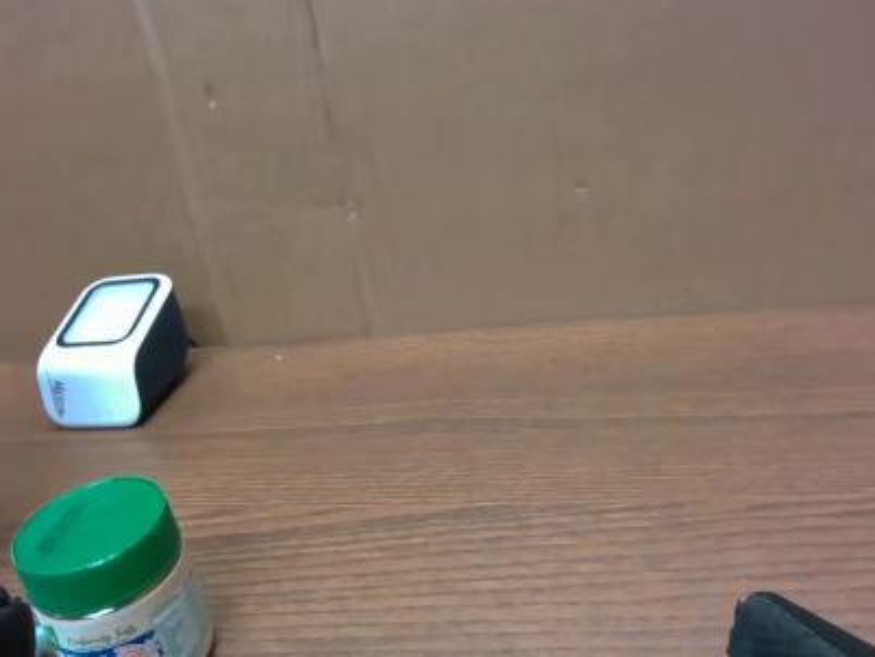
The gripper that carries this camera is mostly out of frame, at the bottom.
how far from the jar are the gripper tips right now
Give it in inches. Just the number. -> 8.9
